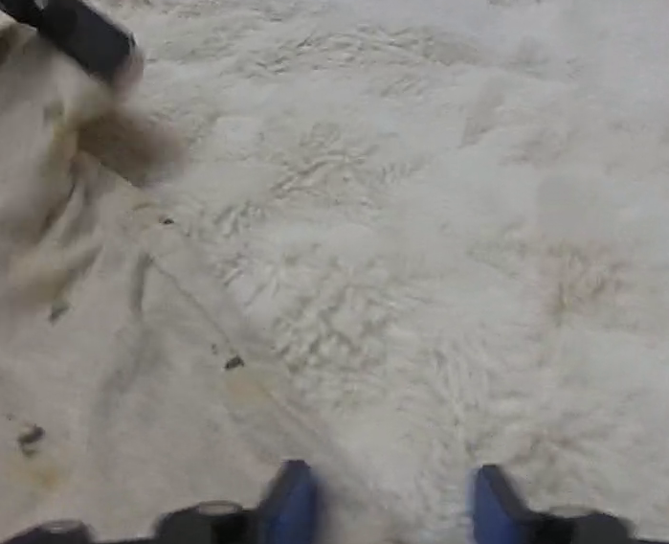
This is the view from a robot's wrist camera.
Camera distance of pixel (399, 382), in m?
~0.173 metres.

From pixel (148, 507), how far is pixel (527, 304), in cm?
~11.0 centimetres.

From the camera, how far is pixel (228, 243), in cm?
~21.5 centimetres.

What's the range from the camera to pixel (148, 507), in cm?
~15.0 centimetres.

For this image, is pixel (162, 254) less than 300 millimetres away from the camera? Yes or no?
Yes.

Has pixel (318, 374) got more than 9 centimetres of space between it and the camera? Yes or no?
Yes.

